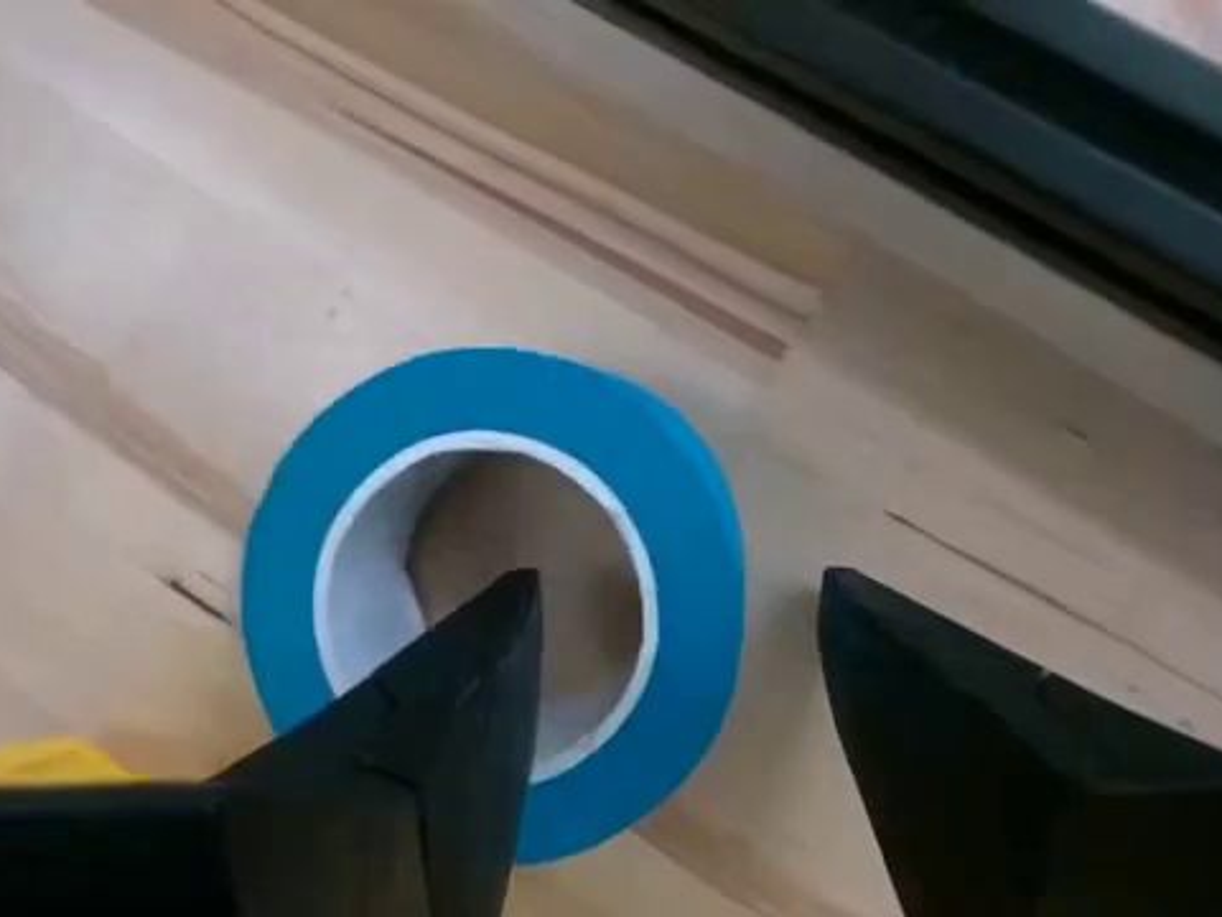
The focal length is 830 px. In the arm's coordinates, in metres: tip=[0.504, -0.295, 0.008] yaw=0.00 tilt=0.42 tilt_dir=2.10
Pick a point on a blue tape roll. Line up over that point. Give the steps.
Blue tape roll: pixel (698, 571)
Going straight down, the gripper lands at: (690, 601)
Error right in the picture ≈ 0.003 m
Error up in the picture ≈ 0.006 m
Picture right, in the arm's axes = (cos(yaw), sin(yaw)) = (cos(0.00), sin(0.00)) = (1.000, 0.000)
Picture up, in the arm's axes = (-sin(yaw), cos(yaw)) = (0.000, 1.000)
Move = error right * picture right + error up * picture up = 0.003 * (1.000, 0.000) + 0.006 * (0.000, 1.000) = (0.003, 0.006) m
New position = tip + move = (0.504, -0.295) + (0.003, 0.006) = (0.507, -0.289) m
Distance to move = sqrt(0.003^2 + 0.006^2) = 0.007 m
Already lined up (within 0.02 m)? 0.007 < 0.02, so yes
